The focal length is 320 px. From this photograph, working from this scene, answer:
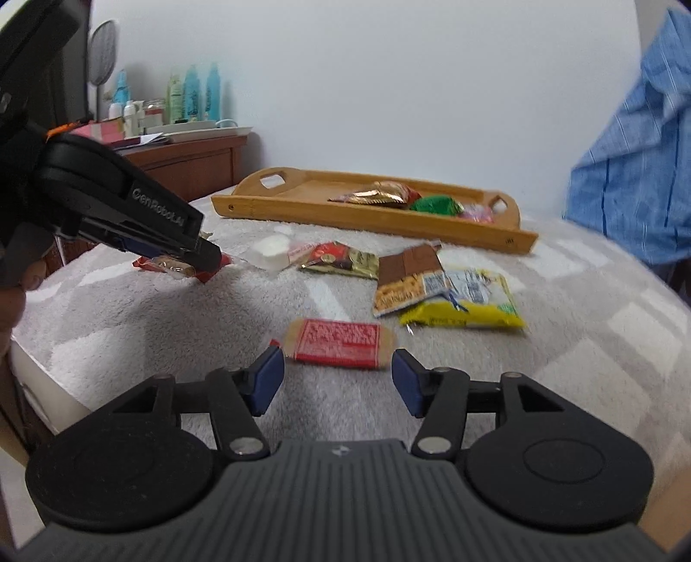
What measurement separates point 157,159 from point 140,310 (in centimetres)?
38.6

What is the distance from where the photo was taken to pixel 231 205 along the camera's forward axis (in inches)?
14.43

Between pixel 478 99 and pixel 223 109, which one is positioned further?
pixel 223 109

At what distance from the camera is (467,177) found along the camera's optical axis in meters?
0.70

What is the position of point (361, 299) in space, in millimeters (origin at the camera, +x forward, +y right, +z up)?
(231, 14, -17)

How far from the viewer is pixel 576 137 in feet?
1.86

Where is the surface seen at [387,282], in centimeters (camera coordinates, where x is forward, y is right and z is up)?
(22.9, 3.2, -0.5)

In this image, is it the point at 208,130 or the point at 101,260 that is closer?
the point at 101,260

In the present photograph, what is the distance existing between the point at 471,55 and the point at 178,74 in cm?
76.3

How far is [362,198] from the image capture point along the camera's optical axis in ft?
1.12

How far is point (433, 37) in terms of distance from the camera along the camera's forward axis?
1.877ft

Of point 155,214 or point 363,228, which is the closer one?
point 155,214

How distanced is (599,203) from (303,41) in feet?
2.67

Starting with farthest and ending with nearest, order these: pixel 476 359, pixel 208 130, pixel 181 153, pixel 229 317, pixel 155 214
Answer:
1. pixel 208 130
2. pixel 181 153
3. pixel 229 317
4. pixel 476 359
5. pixel 155 214

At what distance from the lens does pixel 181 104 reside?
714 millimetres

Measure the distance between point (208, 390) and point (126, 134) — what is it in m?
0.75

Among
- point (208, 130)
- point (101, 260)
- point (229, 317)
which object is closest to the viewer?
point (229, 317)

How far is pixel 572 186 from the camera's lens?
601 mm

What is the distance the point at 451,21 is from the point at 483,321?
726 mm

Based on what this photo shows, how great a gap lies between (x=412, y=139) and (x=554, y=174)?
1.180ft

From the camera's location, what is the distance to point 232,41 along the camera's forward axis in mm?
684

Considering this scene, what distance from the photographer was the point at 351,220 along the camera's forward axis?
333 mm

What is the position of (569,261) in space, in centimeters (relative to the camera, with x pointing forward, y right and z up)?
(29.9, 25.9, 1.5)
